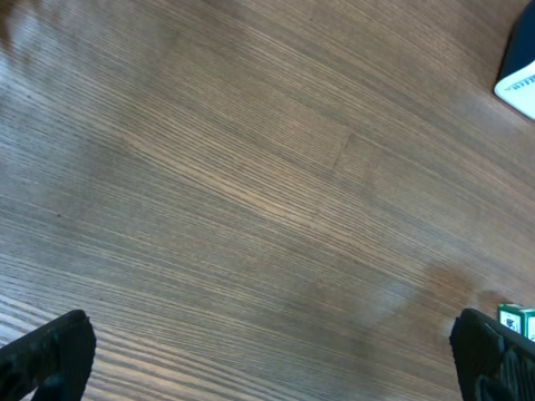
Right now, the white printed label at (533, 322) is 0.365 meters from the gripper tips.
